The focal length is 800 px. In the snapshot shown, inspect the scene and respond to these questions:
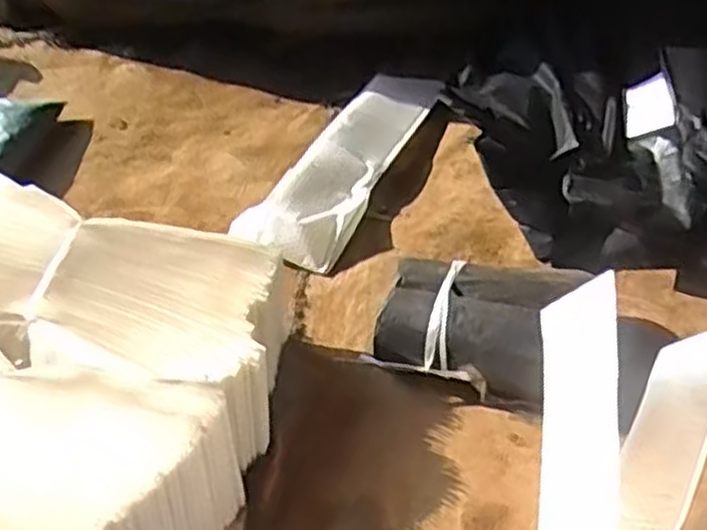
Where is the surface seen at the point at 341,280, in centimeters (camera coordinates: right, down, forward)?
(-1.8, 2.3, 119.7)

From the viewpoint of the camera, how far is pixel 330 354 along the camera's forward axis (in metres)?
1.10

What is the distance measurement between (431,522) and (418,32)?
3.314ft

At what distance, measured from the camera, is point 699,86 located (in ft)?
3.58

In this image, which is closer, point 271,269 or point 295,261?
point 271,269

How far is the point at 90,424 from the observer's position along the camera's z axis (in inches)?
33.56

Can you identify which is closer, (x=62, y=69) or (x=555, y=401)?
(x=555, y=401)

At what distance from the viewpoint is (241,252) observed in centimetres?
103.5

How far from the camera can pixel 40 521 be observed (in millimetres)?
785

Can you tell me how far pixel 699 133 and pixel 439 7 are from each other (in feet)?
2.08

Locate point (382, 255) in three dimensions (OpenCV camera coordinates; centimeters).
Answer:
(4.5, -1.5, 122.3)

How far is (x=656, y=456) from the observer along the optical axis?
0.76 metres

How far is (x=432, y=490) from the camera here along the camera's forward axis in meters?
0.93

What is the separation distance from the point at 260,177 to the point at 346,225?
234 mm

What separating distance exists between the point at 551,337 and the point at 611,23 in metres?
0.67

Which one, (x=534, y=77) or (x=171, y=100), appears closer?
(x=534, y=77)

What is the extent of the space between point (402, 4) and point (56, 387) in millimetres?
1014

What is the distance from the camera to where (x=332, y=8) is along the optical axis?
1599 mm

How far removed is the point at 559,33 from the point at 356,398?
0.70 meters

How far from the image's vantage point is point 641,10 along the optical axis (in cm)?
125.6

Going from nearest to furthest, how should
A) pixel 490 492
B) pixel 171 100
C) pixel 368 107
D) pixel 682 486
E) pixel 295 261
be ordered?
pixel 682 486, pixel 490 492, pixel 295 261, pixel 368 107, pixel 171 100

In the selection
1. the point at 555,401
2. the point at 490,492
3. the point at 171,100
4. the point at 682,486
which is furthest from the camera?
the point at 171,100

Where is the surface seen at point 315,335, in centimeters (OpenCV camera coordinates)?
(-5.4, 10.0, 113.8)
